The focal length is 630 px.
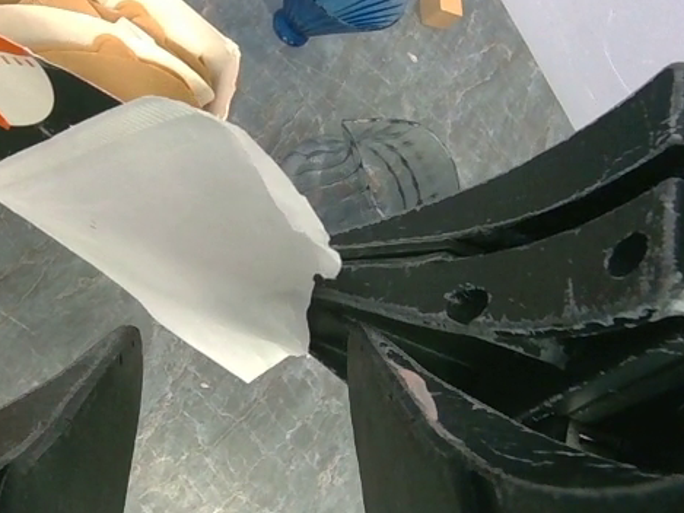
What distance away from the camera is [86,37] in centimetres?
28.3

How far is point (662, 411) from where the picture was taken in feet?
0.418

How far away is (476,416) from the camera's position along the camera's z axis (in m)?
0.094

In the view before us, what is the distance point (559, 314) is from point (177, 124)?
0.086 metres

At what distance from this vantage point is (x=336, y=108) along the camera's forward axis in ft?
1.623

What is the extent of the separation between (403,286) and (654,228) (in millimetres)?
53

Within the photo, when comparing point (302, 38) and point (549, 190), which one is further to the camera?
point (302, 38)

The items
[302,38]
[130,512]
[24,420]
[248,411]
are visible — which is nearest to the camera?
[24,420]

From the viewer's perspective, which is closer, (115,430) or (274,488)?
(115,430)

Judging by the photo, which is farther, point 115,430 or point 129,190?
point 129,190

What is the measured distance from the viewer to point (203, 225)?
0.147 meters

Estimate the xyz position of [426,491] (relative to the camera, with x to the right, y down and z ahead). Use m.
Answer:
(0.011, 0.031, 0.085)

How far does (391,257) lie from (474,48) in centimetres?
50.3

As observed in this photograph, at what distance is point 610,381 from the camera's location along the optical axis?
115 mm

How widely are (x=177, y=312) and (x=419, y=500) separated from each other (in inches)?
3.55

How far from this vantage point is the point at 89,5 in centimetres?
28.1

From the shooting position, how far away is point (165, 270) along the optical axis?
0.153m

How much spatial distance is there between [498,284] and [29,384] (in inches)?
11.71

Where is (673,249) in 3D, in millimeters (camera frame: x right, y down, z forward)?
(47, -1, 97)

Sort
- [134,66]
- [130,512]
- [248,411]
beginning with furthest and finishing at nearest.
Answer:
[248,411] → [130,512] → [134,66]

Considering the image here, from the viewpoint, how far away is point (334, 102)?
49.6 cm

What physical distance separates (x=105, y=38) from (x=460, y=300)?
0.230 meters

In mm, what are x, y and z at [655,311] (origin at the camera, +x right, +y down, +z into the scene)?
(44, 8, 97)
